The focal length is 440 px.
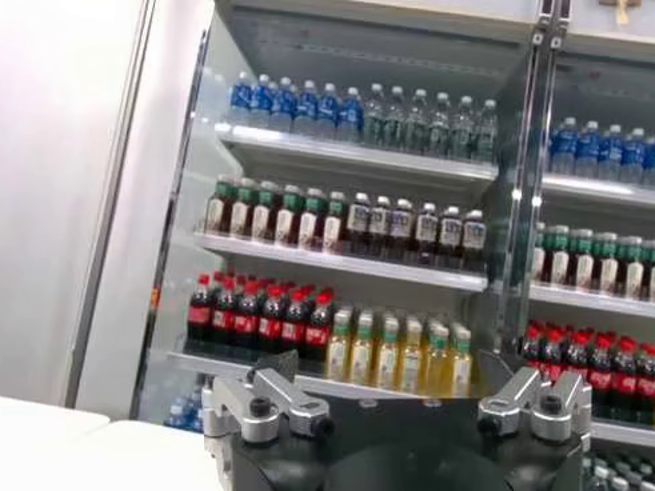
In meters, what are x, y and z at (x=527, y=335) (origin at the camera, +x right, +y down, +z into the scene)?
(0.583, 0.262, 1.223)

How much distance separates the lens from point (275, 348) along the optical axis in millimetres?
1299

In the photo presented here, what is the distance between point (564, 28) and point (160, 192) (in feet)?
5.351

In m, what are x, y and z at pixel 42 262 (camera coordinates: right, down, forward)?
(-1.244, 0.074, 2.021)

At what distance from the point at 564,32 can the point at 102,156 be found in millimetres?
1843

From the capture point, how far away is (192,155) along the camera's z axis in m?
1.343

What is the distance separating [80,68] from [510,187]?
1901 mm

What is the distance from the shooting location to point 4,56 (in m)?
2.072

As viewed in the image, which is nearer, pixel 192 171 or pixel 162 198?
pixel 192 171

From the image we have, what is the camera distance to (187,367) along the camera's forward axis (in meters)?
1.294

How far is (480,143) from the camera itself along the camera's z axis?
1333mm

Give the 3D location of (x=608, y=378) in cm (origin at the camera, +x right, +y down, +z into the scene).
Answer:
(80.9, 38.2, 118.0)

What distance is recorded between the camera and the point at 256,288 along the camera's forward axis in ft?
4.452

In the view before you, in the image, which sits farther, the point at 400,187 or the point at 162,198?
the point at 162,198

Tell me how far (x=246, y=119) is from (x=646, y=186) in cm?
127.3

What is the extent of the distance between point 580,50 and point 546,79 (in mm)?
131

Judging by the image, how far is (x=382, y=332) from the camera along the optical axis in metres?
1.284

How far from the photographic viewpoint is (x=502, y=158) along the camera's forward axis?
1301 mm

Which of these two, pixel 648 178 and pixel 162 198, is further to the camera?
pixel 162 198

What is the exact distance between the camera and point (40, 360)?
2008 millimetres

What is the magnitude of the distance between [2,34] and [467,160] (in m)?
2.136
